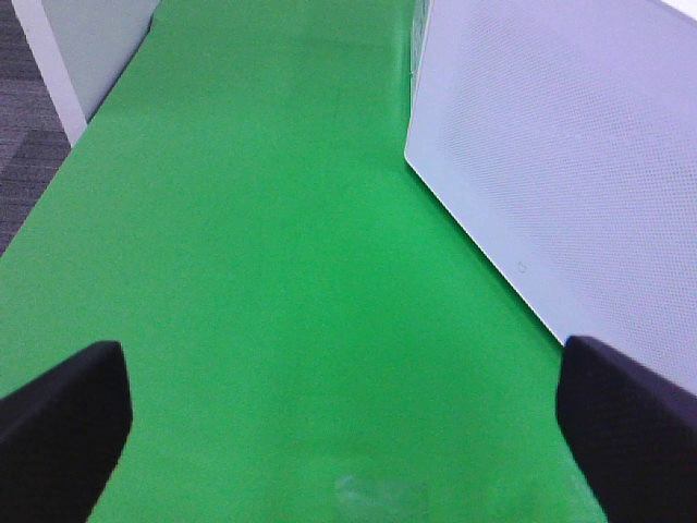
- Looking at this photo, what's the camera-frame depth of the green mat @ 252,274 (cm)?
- approximately 46.4cm
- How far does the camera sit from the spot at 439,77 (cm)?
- approximately 46.8cm
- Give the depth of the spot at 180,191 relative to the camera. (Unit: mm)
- approximately 532mm
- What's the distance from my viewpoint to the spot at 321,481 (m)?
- approximately 0.350m
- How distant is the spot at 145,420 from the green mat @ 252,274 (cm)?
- approximately 14.2cm
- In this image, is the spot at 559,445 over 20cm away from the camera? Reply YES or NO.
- YES
